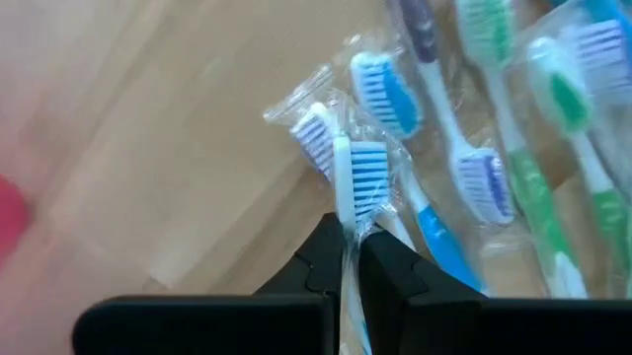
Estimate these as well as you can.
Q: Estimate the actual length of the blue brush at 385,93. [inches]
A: 1.4 in
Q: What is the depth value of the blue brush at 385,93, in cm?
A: 11.4 cm
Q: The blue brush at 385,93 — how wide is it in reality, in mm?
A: 18 mm
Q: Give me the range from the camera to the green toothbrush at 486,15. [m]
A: 0.111 m
